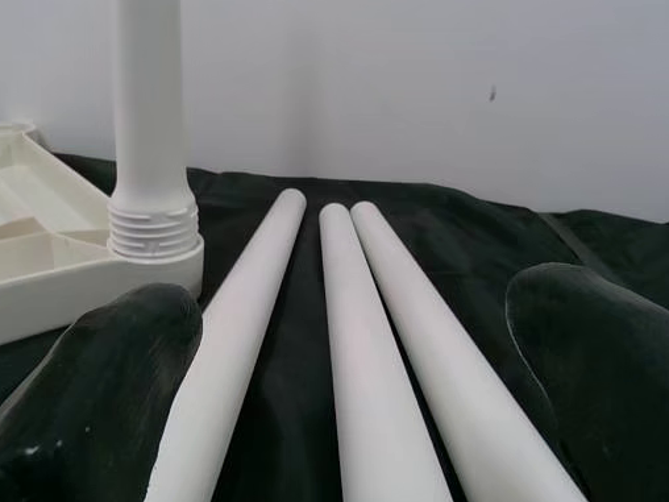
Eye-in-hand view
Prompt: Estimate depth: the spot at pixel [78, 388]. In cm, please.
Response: 6.2 centimeters

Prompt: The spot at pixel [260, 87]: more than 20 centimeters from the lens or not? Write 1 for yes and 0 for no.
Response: 1

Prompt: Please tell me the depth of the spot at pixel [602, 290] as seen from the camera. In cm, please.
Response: 8.2 centimeters

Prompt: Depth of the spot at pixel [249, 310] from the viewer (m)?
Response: 0.246 meters

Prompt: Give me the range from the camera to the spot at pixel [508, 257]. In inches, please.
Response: 16.8 inches

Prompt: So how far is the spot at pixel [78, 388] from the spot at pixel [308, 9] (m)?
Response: 0.502 meters

